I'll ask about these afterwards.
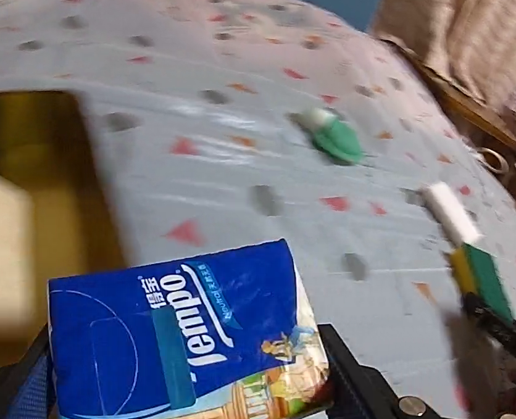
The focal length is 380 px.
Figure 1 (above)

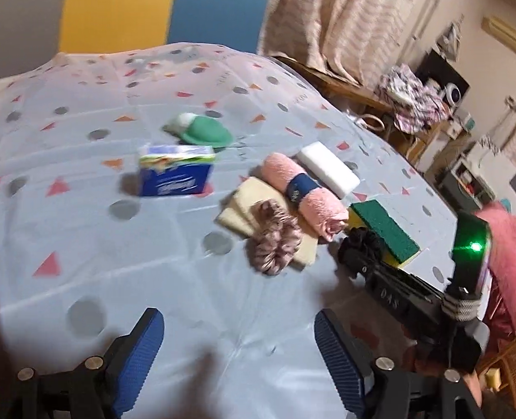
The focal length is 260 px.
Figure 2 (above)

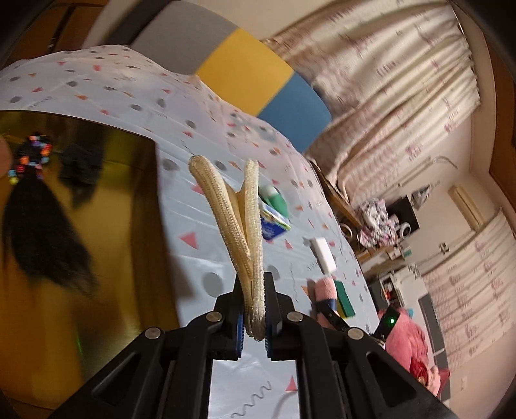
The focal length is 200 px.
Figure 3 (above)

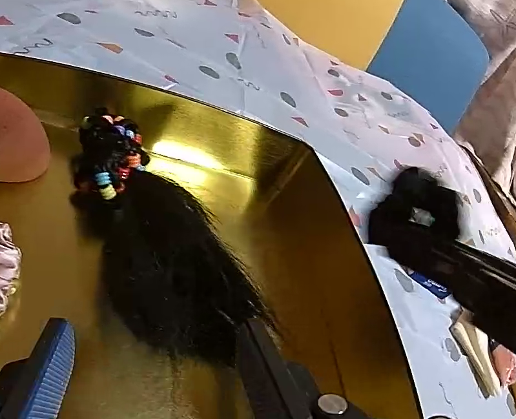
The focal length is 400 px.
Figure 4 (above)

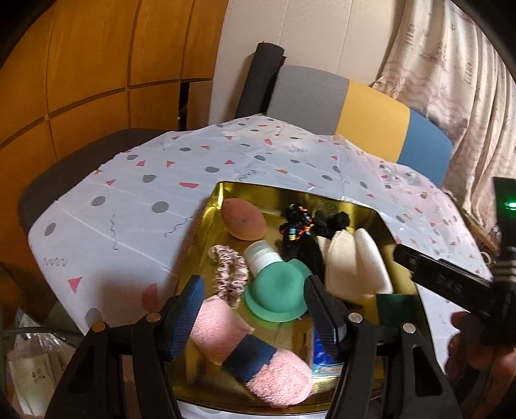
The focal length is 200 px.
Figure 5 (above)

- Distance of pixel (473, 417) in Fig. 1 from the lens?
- 27.1 centimetres
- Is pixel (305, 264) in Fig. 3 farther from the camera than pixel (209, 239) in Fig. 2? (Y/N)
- Y
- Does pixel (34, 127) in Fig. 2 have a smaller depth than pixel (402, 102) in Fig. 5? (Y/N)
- Y
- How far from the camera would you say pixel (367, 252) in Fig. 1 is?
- 35.2 centimetres
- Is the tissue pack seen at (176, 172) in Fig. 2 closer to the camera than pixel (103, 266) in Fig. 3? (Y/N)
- N
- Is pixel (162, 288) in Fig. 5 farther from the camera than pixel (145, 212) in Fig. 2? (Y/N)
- N
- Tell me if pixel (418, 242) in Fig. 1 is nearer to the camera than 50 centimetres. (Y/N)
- Y
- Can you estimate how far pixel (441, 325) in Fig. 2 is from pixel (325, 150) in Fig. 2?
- 31.4 centimetres
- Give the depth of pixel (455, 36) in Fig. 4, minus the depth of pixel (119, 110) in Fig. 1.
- 68.8 centimetres
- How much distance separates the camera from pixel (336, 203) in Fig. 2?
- 27.1 centimetres
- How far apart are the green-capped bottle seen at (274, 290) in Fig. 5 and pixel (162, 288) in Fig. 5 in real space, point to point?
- 12.3 centimetres
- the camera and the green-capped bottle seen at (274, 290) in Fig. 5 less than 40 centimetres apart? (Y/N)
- Y
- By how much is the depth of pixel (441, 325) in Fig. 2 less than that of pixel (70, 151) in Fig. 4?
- 10.5 centimetres
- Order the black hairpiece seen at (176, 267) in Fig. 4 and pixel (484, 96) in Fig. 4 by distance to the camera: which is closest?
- the black hairpiece seen at (176, 267) in Fig. 4
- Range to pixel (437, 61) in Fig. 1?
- 109.7 centimetres
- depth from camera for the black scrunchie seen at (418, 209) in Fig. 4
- 18.1 centimetres
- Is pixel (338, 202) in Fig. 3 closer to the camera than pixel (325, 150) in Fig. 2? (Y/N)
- N
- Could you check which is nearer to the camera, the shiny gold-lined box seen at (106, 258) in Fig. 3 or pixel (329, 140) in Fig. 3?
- the shiny gold-lined box seen at (106, 258) in Fig. 3
